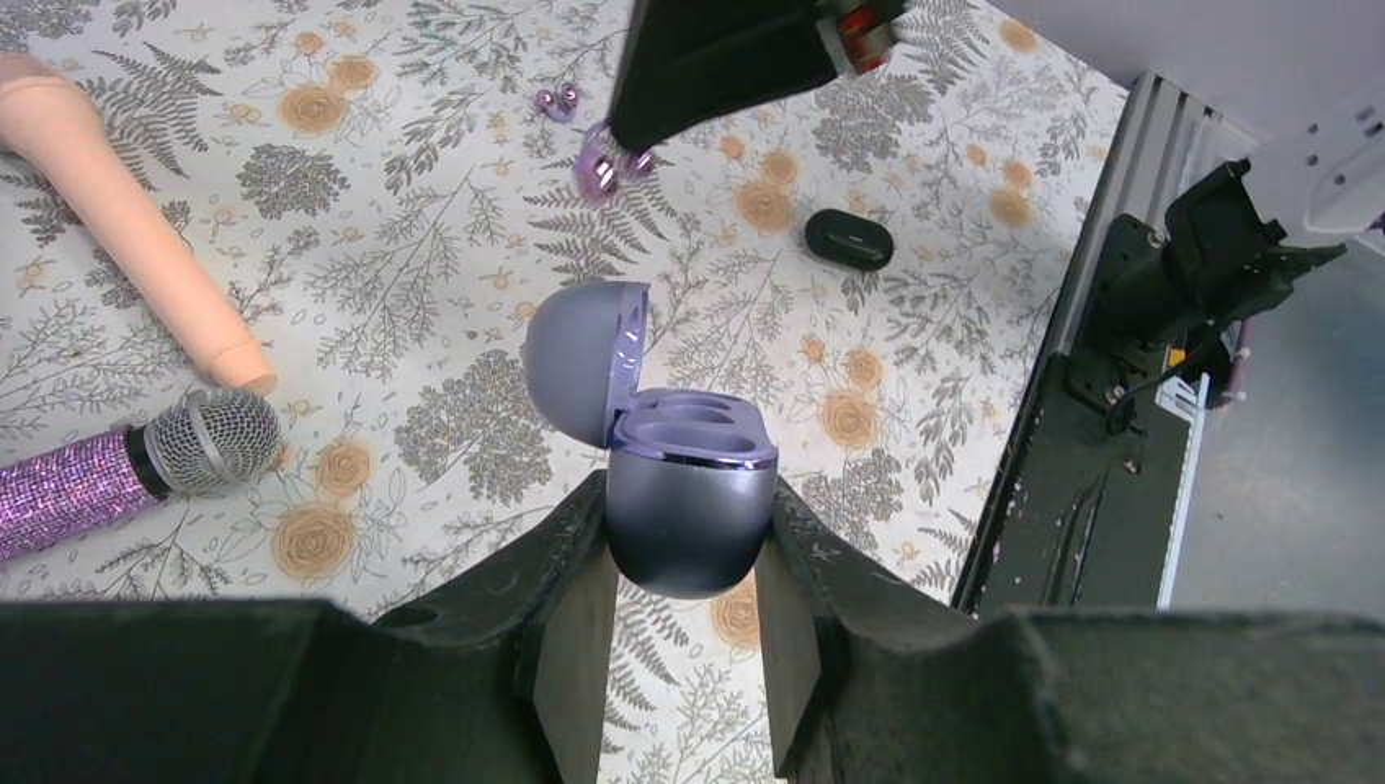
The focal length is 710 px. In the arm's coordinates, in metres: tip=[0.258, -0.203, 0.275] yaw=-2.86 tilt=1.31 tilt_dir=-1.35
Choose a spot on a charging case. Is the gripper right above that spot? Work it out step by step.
Charging case: pixel (686, 498)
Spot straight below the gripper: (685, 487)
Offset right in the image ≈ -0.009 m
Offset up in the image ≈ -0.016 m
Image right, in the arm's axes = (cos(yaw), sin(yaw)) = (cos(-2.86), sin(-2.86)) = (-0.961, -0.278)
Image up, in the arm's axes = (-sin(yaw), cos(yaw)) = (0.278, -0.961)
Move = offset right * image right + offset up * image up = -0.009 * (-0.961, -0.278) + (-0.016) * (0.278, -0.961) = (0.004, 0.018) m
Target = tip + move = (0.258, -0.203) + (0.004, 0.018) = (0.262, -0.185) m
Distance to move = sqrt(0.004^2 + 0.018^2) = 0.018 m
Lined up (within 0.02 m)? 0.018 < 0.02, so yes
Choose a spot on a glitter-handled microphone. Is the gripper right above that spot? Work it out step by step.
Glitter-handled microphone: pixel (180, 449)
Spot straight below the gripper: (685, 487)
Offset right in the image ≈ -0.199 m
Offset up in the image ≈ 0.069 m
Image right, in the arm's axes = (cos(yaw), sin(yaw)) = (cos(-2.86), sin(-2.86)) = (-0.961, -0.278)
Image up, in the arm's axes = (-sin(yaw), cos(yaw)) = (0.278, -0.961)
Move = offset right * image right + offset up * image up = -0.199 * (-0.961, -0.278) + 0.069 * (0.278, -0.961) = (0.210, -0.011) m
Target = tip + move = (0.258, -0.203) + (0.210, -0.011) = (0.468, -0.214) m
Distance to move = sqrt(0.210^2 + (-0.011)^2) = 0.210 m
Lined up (within 0.02 m)? 0.210 >= 0.02, so no
